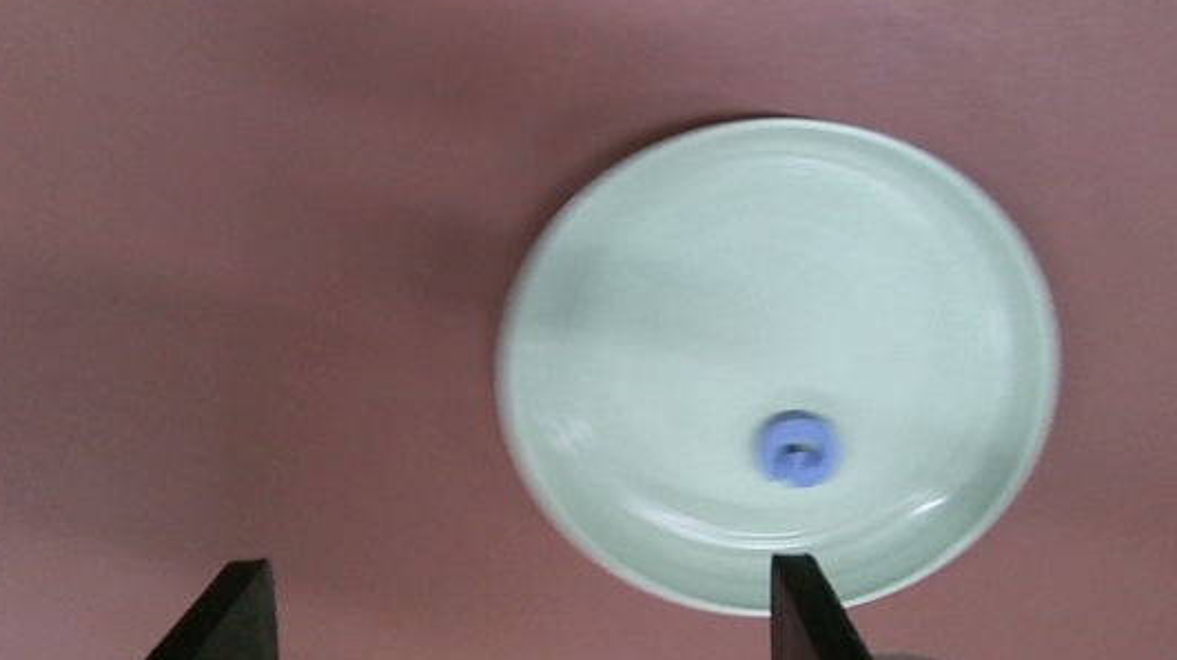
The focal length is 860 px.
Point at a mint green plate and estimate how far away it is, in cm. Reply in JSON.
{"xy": [597, 277], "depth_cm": 32.7}
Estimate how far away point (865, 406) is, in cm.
33.3
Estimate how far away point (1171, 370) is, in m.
0.323
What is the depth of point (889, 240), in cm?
31.4
